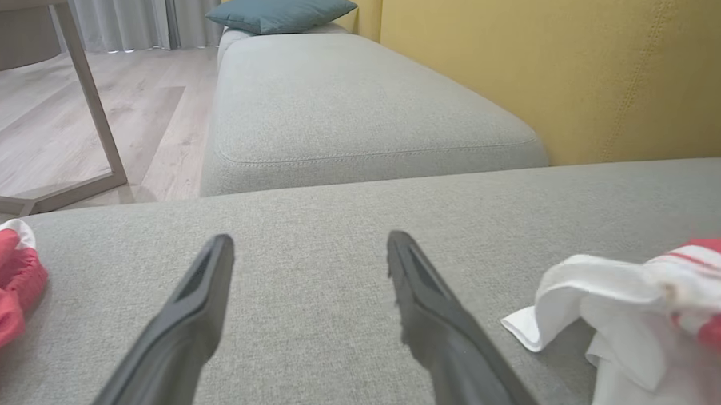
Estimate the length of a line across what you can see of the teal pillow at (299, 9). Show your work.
True span: about 65.9 cm
Edges: (206, 14), (355, 7)
Apparent span = sqrt((355 - 206)^2 + (14 - 7)^2) = 149 px
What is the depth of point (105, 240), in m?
0.337
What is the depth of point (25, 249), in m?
0.277
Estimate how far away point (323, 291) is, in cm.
26.4
